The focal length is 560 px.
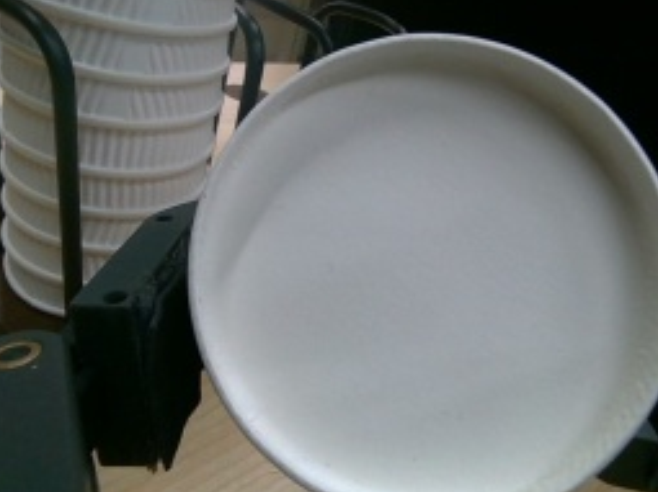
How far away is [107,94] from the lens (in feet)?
0.575

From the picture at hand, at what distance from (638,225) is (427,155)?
32mm

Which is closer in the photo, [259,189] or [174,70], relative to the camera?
[259,189]

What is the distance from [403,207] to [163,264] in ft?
0.119

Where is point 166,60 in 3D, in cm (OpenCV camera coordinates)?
(-5.2, -6.0, 17.9)

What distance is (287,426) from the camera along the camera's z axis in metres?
0.078

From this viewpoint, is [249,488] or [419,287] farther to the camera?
[249,488]

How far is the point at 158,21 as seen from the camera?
169 millimetres

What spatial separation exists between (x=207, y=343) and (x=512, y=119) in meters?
0.054

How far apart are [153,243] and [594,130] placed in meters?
0.068

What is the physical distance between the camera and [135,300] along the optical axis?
0.239 ft

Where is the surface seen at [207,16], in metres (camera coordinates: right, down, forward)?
(-0.040, -0.075, 0.182)

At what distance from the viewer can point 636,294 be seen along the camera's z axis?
0.255 ft

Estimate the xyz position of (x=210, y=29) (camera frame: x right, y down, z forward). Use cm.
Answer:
(-3.9, -7.2, 18.4)

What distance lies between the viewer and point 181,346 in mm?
86

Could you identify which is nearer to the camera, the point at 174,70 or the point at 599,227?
the point at 599,227

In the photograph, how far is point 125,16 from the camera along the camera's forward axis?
0.539 ft

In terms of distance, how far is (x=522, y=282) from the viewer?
0.081m

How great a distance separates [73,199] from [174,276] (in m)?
0.116

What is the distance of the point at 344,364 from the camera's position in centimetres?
8.1
